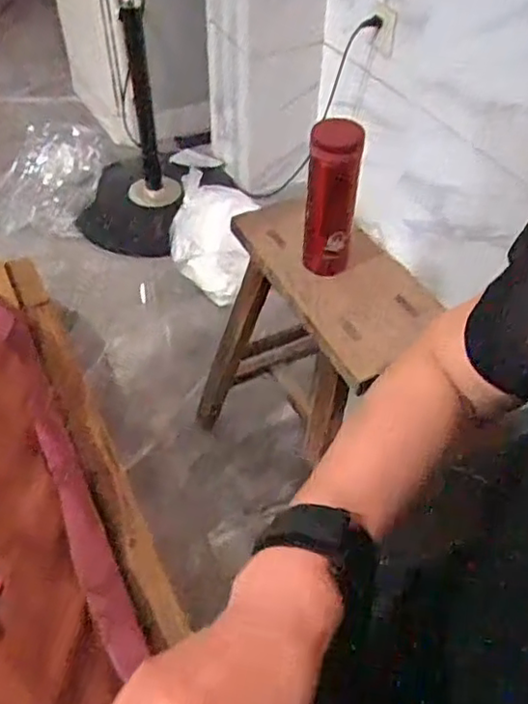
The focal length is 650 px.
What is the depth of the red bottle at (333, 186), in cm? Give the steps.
Opposite edges: (340, 117), (322, 276)
True span ≈ 19.3 cm
Apparent span = √((340 - 322)² + (276 - 117)²) = 160 px
Depth = focal length · true span / apparent span = 650 · 19.3 / 160 = 78.4 cm
